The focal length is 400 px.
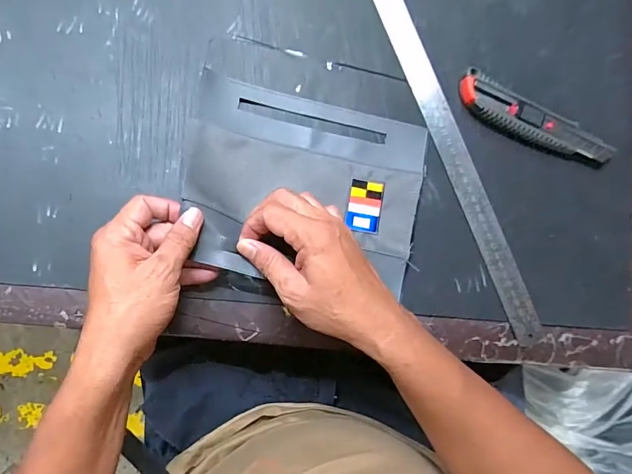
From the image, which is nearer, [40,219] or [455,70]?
[40,219]

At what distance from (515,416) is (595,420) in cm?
98.0

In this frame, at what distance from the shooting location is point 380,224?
1.280 feet

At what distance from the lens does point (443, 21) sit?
1.450 feet

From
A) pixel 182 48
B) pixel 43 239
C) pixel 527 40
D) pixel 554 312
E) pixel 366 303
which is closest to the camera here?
pixel 366 303

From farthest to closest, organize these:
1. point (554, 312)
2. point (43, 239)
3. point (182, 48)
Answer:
1. point (554, 312)
2. point (182, 48)
3. point (43, 239)

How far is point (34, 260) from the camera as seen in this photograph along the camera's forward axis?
319mm

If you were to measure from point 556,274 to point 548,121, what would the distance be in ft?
0.486

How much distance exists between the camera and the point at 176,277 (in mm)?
282

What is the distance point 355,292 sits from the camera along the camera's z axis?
0.290 metres

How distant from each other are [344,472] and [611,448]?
3.821 feet

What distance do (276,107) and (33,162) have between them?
0.729ft

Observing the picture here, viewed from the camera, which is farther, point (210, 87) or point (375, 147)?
point (375, 147)

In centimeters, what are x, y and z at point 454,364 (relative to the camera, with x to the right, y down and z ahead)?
(10.0, 9.5, 30.1)

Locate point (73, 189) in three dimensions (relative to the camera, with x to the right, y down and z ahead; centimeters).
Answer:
(-21.4, -4.1, 33.4)

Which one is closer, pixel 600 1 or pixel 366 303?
pixel 366 303

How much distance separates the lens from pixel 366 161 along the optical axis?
397 millimetres

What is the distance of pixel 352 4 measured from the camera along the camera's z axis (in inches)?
16.63

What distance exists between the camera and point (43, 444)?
0.231 metres

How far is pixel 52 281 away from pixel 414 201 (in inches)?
13.20

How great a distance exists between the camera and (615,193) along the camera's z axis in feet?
1.490

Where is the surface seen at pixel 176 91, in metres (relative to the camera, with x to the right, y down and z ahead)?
(-0.129, -0.131, 0.367)

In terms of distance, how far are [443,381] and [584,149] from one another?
0.290 metres
